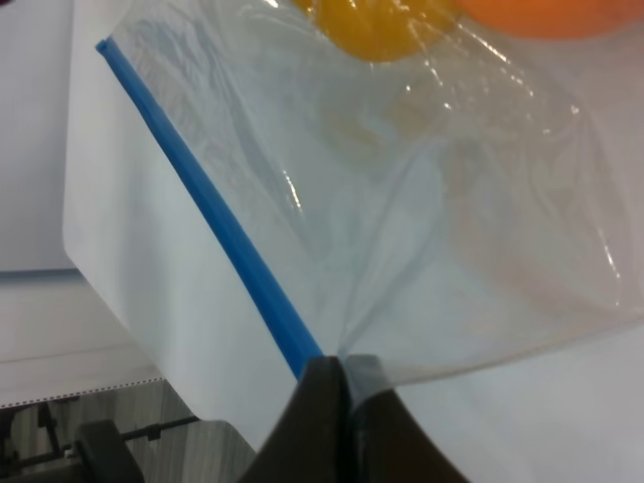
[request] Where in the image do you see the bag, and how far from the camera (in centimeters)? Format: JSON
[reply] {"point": [423, 222], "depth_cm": 26.1}
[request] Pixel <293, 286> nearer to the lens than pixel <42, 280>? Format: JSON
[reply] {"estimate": true}
